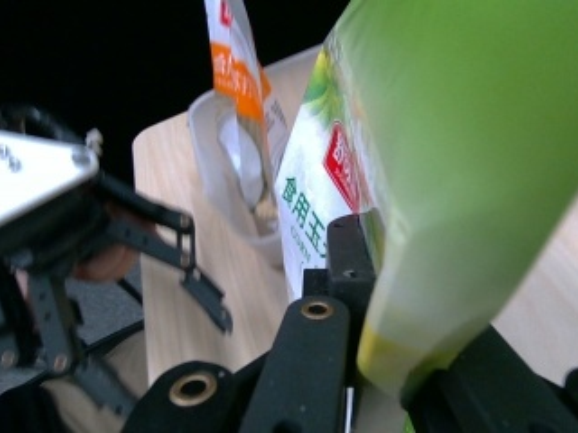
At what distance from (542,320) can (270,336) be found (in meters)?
0.188

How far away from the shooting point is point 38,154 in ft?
0.592

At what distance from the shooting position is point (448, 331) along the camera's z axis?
2.15 inches

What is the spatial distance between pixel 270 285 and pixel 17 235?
0.174 meters

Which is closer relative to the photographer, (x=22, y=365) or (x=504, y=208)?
(x=504, y=208)

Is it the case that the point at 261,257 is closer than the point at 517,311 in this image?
No

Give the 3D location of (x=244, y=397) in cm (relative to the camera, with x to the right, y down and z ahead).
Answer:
(-0.7, 2.8, 6.1)

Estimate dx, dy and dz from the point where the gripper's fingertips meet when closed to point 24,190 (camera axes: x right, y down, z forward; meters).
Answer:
(-0.132, -0.018, 0.067)

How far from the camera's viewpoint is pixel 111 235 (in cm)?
23.1

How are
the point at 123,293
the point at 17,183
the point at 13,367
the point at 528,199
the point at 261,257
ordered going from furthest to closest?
1. the point at 123,293
2. the point at 261,257
3. the point at 13,367
4. the point at 17,183
5. the point at 528,199

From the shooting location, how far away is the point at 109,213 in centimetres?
23.6

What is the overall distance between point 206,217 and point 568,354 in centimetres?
31.2

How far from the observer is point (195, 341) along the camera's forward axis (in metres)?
0.312

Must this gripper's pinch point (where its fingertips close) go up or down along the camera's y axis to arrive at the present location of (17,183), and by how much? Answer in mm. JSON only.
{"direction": "up", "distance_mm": 21}

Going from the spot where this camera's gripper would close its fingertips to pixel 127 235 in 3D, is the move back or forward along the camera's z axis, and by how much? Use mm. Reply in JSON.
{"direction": "forward", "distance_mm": 123}

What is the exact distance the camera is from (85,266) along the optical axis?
0.241m

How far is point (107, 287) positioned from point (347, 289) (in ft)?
4.388

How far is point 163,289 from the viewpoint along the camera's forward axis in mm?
352

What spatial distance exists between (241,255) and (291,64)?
17.6 centimetres

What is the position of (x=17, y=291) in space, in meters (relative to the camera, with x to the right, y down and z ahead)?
(-0.140, 0.039, 0.215)

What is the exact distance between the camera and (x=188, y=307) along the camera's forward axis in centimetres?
33.3

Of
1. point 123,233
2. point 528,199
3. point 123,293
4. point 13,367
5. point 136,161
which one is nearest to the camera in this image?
point 528,199

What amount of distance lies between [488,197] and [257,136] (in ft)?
0.874

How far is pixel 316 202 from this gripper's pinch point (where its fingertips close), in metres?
0.032

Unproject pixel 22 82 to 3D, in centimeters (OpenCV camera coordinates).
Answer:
(-56.8, -28.9, 88.5)

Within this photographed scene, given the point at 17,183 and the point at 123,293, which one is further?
the point at 123,293

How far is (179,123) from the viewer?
50.2 cm
